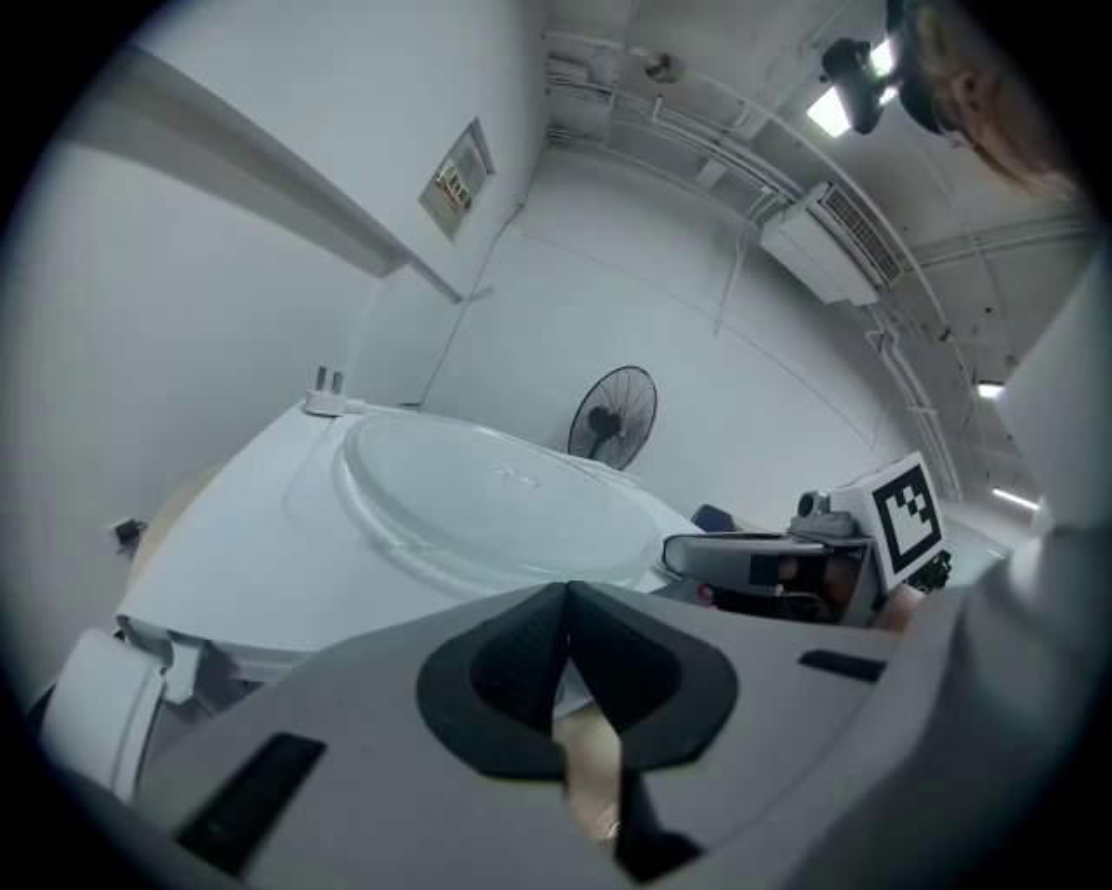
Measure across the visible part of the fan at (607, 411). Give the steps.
Physical size ≈ 47.3 cm
Endpoints: (583, 399), (648, 432)
Size in the image = sqrt((648 - 583)^2 + (432 - 399)^2) = 73 px
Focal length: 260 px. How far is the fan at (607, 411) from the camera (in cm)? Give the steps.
Distance from the camera = focal length * physical size / size in the image = 260 * 47.3 / 73 = 168.5 cm
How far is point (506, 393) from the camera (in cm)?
173.5
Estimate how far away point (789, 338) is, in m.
1.728
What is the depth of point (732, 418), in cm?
185.6
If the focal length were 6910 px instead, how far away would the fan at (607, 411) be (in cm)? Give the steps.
Distance from the camera = focal length * physical size / size in the image = 6910 * 47.3 / 73 = 4477.3 cm
